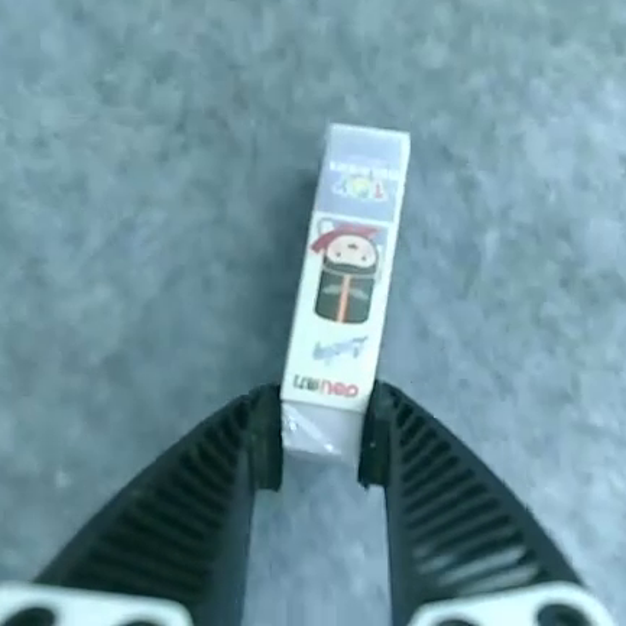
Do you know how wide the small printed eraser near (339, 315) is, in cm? ~1.5 cm
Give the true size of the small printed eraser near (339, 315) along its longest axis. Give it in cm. ~5.8 cm
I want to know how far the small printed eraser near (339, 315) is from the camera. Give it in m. ~0.113 m
